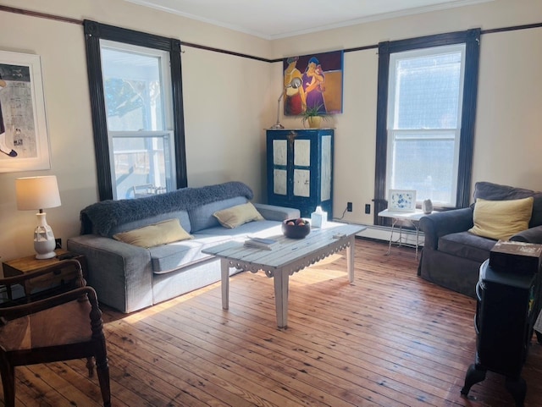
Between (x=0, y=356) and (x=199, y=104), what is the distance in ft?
11.2

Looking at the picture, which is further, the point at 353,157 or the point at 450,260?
the point at 353,157

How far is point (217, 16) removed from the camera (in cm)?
454

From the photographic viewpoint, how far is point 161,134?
4328 millimetres

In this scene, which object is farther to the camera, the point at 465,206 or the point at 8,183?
the point at 465,206

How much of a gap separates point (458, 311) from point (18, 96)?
3.83m

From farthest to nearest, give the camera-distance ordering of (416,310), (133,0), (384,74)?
(384,74) > (133,0) > (416,310)

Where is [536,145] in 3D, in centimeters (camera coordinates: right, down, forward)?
(255, -56, 388)

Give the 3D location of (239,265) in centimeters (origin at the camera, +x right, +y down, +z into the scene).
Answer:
(-23, 45, 294)

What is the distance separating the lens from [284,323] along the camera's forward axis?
2.88 metres

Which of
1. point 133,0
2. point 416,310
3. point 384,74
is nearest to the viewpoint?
point 416,310

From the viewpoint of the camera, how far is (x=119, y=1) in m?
3.77

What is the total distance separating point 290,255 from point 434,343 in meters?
1.12

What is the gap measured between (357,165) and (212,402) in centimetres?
359

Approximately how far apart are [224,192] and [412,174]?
217 cm

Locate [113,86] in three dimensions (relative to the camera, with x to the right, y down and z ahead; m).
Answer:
(-1.52, -1.12, 3.88)

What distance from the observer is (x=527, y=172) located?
13.0 feet

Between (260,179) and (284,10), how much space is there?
2.21 metres

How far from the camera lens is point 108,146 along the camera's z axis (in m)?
3.81

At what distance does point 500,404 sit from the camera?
6.76 feet

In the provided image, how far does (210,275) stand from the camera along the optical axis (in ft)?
12.2

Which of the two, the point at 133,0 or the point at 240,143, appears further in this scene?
the point at 240,143

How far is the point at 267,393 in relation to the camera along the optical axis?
2.18 metres
